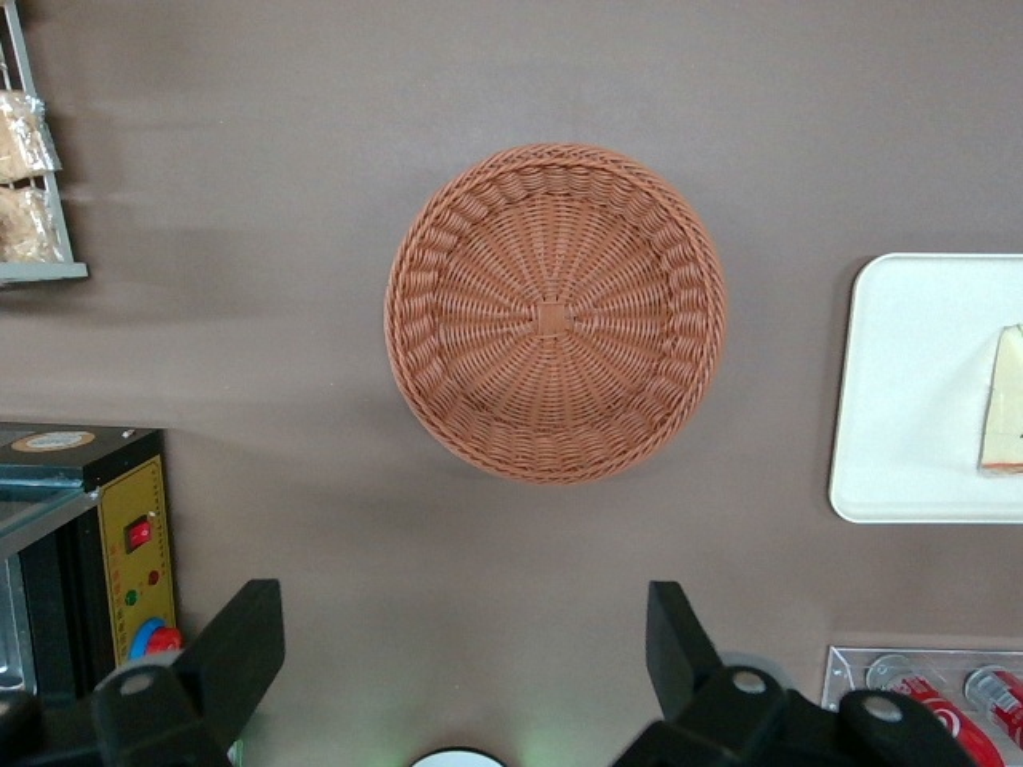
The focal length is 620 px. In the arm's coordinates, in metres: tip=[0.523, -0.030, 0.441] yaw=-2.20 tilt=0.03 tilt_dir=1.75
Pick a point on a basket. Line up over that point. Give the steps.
Basket: pixel (555, 307)
Where the gripper would land: (508, 363)
Offset right in the image ~ 0.044 m
Offset up in the image ~ 0.052 m
Image right, in the arm's axes = (cos(yaw), sin(yaw)) = (cos(-2.20), sin(-2.20)) = (-0.589, -0.808)
Image up, in the arm's axes = (-sin(yaw), cos(yaw)) = (0.808, -0.589)
Move = offset right * image right + offset up * image up = 0.044 * (-0.589, -0.808) + 0.052 * (0.808, -0.589) = (0.016, -0.066) m
New position = tip + move = (0.523, -0.030) + (0.016, -0.066) = (0.539, -0.096) m
Length of the move = sqrt(0.016**2 + (-0.066)**2) = 0.068 m
Lined up before the move (within 0.02 m)? 0.068 >= 0.02, so no
